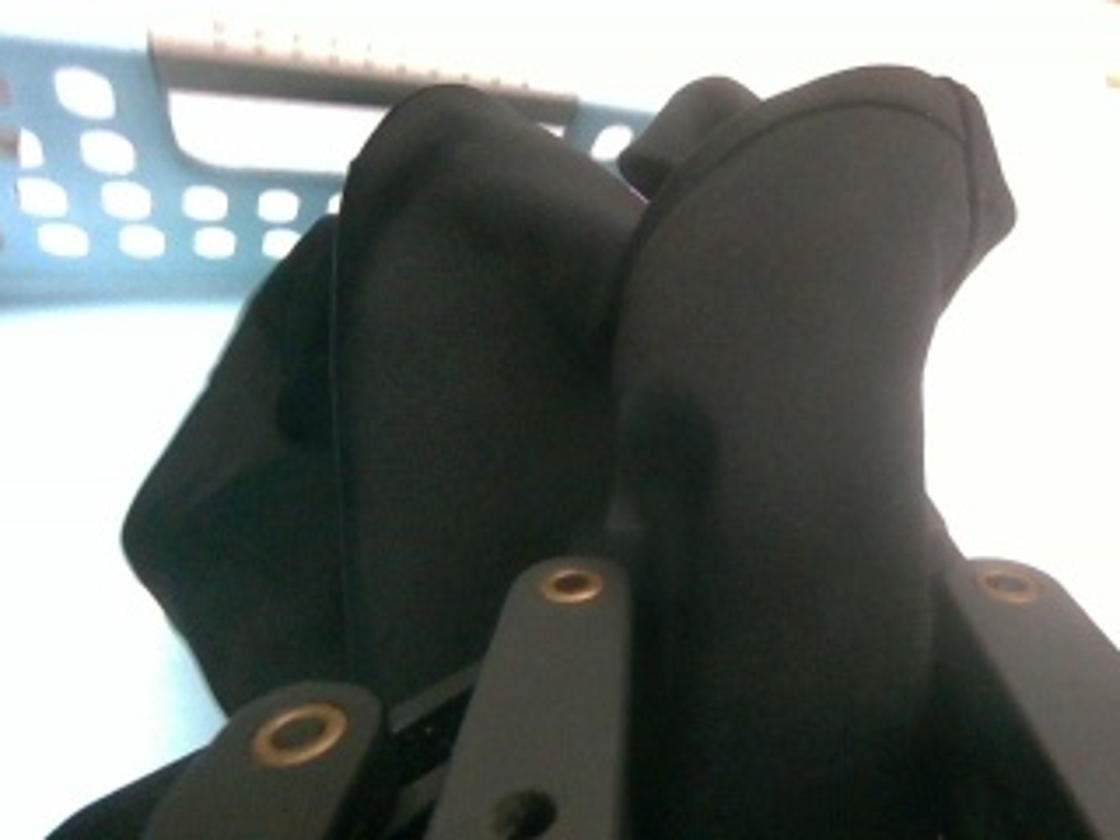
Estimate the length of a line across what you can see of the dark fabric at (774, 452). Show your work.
True size ≈ 3.4 cm
Edge pixels: (620, 431), (921, 472)
Apparent size = √((921 − 620)² + (472 − 431)²) = 304 px
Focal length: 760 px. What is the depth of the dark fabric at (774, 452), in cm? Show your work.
Depth = focal length × true size / apparent size = 760 × 3.4 / 304 = 8.5 cm
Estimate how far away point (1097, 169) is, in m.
0.386
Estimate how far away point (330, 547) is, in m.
0.164
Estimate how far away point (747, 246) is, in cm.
8.5
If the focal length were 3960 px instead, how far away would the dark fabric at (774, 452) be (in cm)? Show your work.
Depth = focal length × true size / apparent size = 3960 × 3.4 / 304 = 44.3 cm
